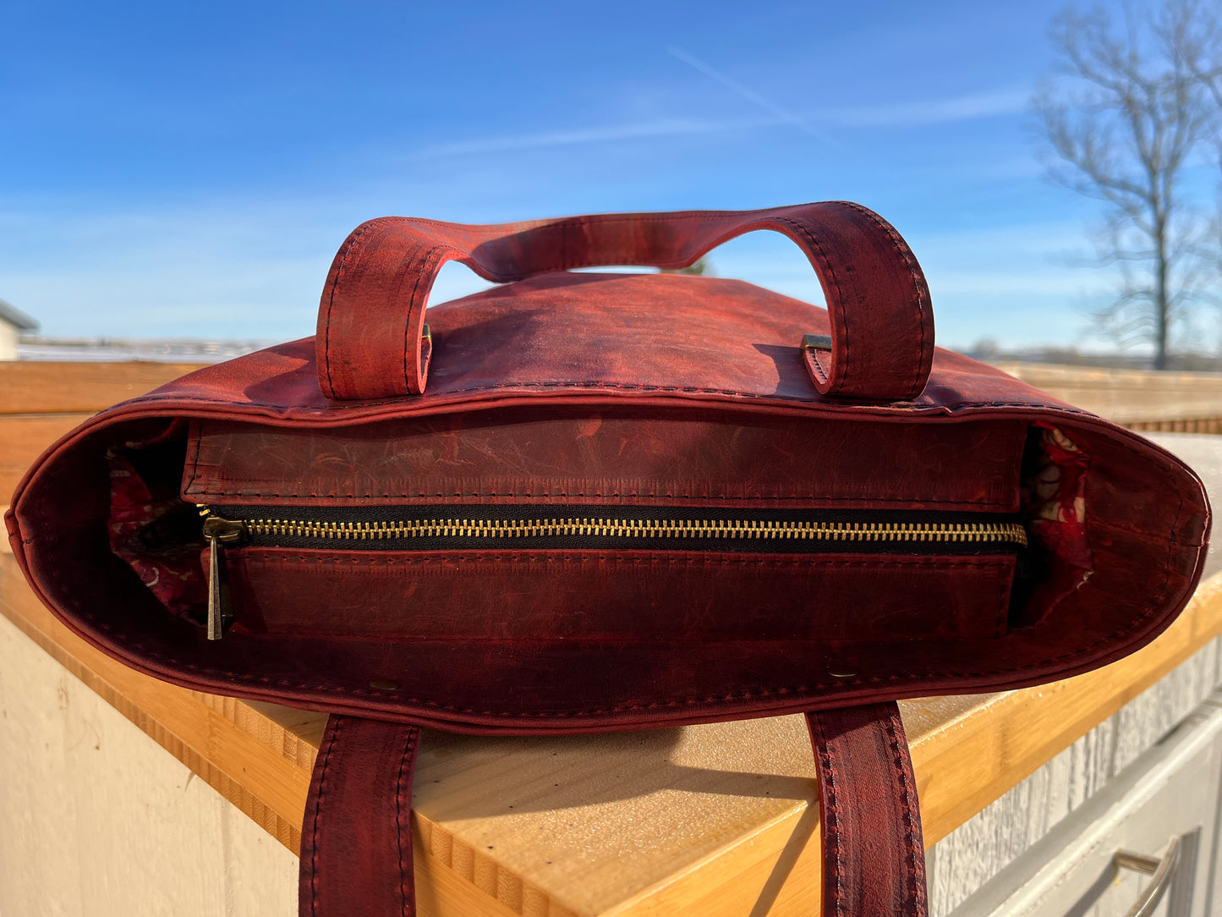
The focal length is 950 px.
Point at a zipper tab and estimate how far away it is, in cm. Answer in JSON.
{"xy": [217, 570], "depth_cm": 32.0}
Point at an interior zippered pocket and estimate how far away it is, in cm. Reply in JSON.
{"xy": [622, 542], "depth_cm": 32.6}
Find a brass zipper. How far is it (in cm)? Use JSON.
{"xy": [585, 524], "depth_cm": 32.2}
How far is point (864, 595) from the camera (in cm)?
33.4
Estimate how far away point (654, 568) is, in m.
0.327
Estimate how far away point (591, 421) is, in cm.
31.4
